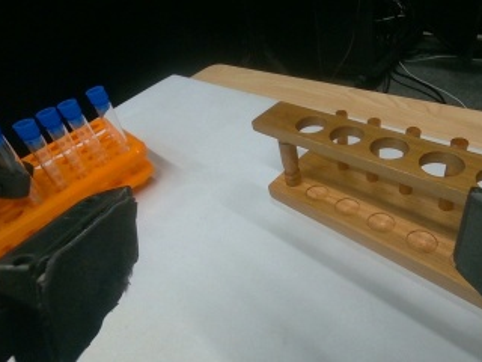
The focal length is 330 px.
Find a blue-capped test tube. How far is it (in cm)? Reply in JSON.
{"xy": [26, 127], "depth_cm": 26.7}
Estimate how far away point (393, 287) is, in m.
0.222
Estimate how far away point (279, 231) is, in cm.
28.0
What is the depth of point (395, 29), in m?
1.670
